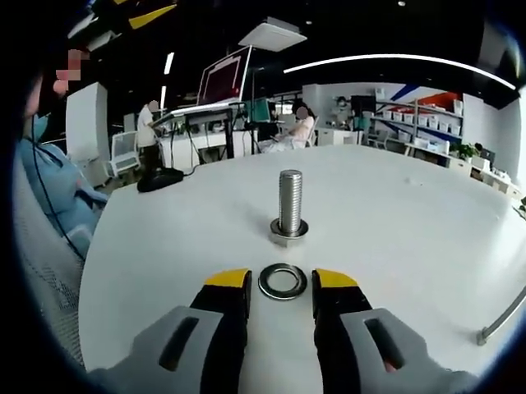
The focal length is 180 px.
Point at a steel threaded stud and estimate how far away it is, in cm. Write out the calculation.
Location: (289, 205)
Endpoints: (283, 170), (291, 242)
Size in pixels = sqrt((291 - 283)**2 + (242 - 170)**2) = 72 px
Physical size ~ 5.9 cm
Distance = focal length * physical size / size in pixels = 180 * 5.9 / 72 = 14.8 cm
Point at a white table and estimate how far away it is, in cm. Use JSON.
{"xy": [411, 222], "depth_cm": 16.9}
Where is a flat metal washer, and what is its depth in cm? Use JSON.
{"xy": [282, 281], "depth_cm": 11.1}
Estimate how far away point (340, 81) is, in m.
4.842
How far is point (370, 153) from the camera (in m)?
0.634
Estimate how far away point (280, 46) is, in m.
2.672
